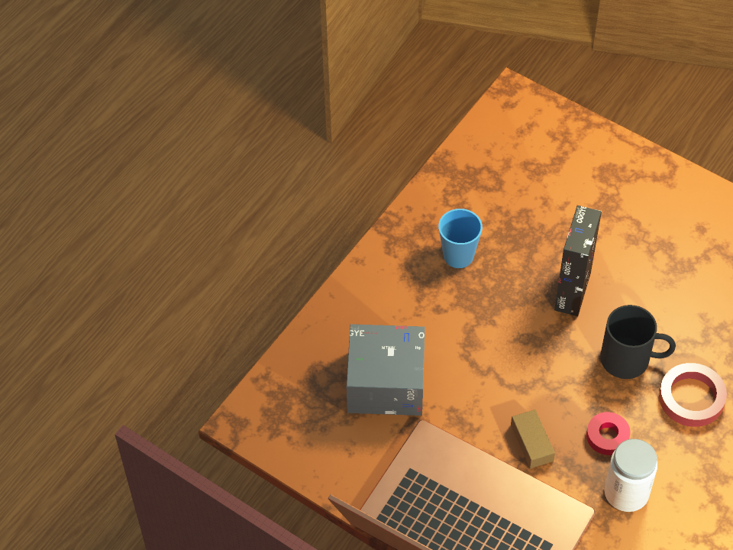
Looking at this photo, would you say the point at (x=111, y=258) is nearer to the camera than the laptop seen at (x=464, y=501)? Return a boolean.

false

distance camera the point at (x=443, y=442)
Report lengths in feet.

9.3 feet

At what distance from the camera does the point at (x=369, y=286) appear? Report lengths in feet.

9.9 feet

Please report the distance between the lens and the point at (x=553, y=456). Report lengths in feet.

9.2 feet

What's the spatial distance between the laptop seen at (x=464, y=501) and the point at (x=637, y=358)? Report lengths in feet.

1.2 feet

Along the viewing direction, how far away is the point at (x=637, y=358)? Report lengths in feet.

9.4 feet

